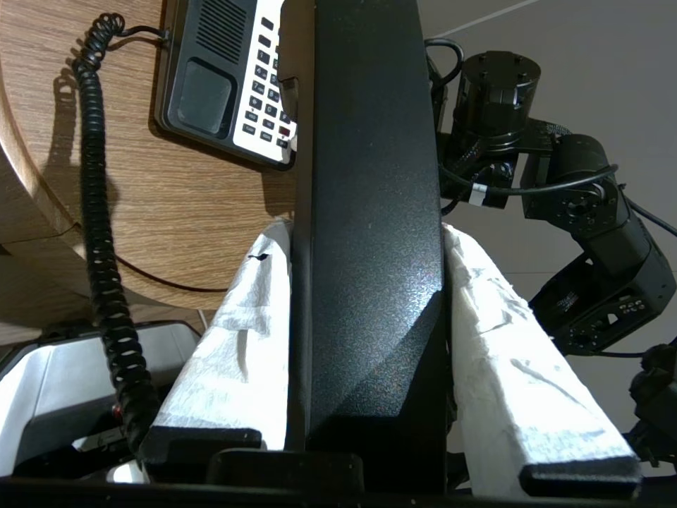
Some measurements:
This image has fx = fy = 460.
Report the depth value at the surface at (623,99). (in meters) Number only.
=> 0.772
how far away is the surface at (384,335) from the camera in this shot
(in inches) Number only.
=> 4.0
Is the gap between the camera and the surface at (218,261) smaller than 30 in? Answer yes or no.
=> yes
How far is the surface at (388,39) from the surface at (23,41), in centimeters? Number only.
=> 32.8
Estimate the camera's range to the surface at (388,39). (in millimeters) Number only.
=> 125
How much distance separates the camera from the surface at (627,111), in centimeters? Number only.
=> 76.9
